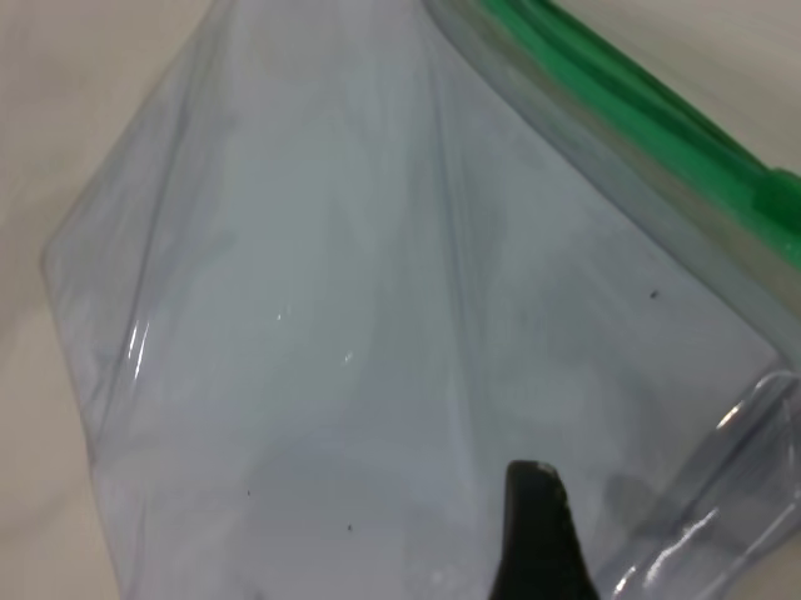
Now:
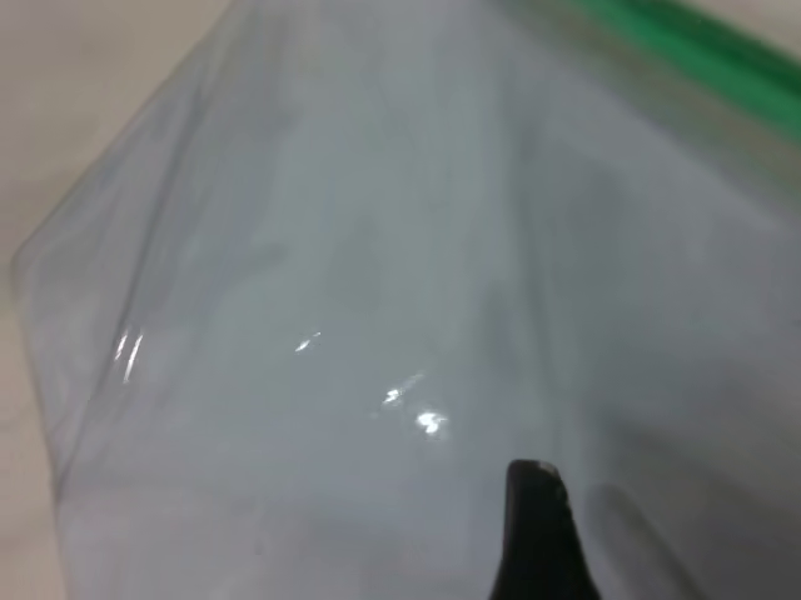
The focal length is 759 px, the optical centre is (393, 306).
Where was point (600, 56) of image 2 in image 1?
[461, 38]
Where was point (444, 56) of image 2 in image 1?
[348, 53]
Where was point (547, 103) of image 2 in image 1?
[425, 82]
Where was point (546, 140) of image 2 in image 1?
[427, 113]
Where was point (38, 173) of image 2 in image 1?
[37, 198]
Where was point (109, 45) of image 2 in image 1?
[82, 78]
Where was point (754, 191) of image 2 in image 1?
[571, 132]
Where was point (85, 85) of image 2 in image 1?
[67, 116]
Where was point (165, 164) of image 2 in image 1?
[140, 175]
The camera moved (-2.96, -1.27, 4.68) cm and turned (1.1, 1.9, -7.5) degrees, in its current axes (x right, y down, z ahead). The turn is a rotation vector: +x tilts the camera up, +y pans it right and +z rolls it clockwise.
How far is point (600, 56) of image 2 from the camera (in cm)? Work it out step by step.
Same point in image 1: (461, 38)
Lens distortion: small
Corrected for the turn = (461, 38) rotated by (-1.1, -1.9, 7.5) degrees = (468, 64)
Shift in x = 468 − 600 = -132 px
Pixels from centre = 468 − 393 = 75 px
Depth = (focal length × move right − pixels from centre × move ahead) ÷ shift = (759 × (-2.96) − 75 × 4.68) ÷ (-132) = (-2246.64 − 351) ÷ (-132) = -2597.64 ÷ (-132) = 19.7 cm
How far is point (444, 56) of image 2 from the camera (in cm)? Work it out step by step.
Same point in image 1: (348, 53)
Lens distortion: small
Corrected for the turn = (348, 53) rotated by (-1.1, -1.9, 7.5) degrees = (355, 63)
Shift in x = 355 − 444 = -89 px
Pixels from centre = 355 − 393 = -38 px
Depth = (focal length × move right − pixels from centre × move ahead) ÷ shift = (759 × (-2.96) − (-38) × 4.68) ÷ (-89) = (-2246.64 − (-177.84)) ÷ (-89) = -2068.8 ÷ (-89) = 23.2 cm
